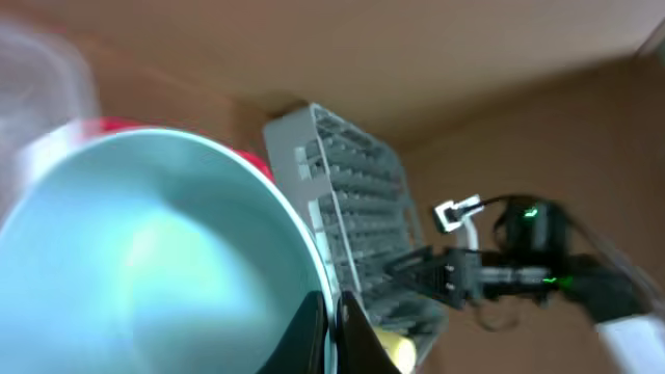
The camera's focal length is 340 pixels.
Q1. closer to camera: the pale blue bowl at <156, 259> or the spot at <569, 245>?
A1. the pale blue bowl at <156, 259>

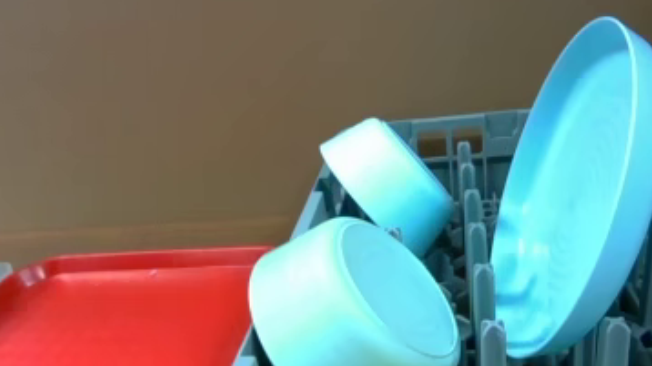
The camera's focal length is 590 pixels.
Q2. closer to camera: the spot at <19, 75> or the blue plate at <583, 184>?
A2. the blue plate at <583, 184>

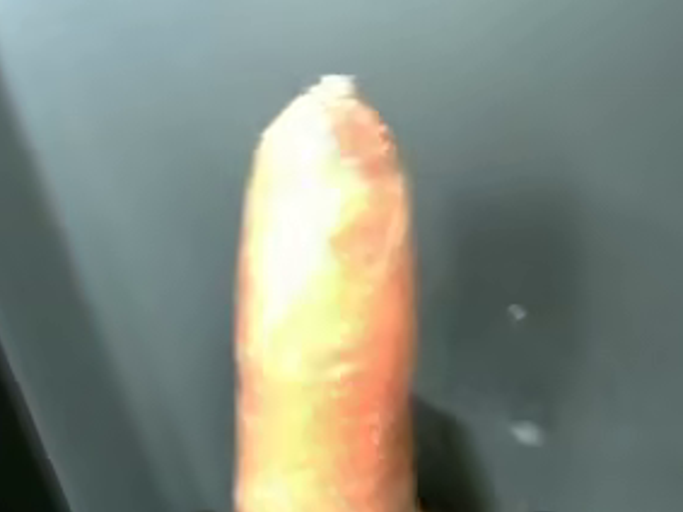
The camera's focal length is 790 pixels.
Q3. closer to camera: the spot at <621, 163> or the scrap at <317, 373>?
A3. the scrap at <317, 373>

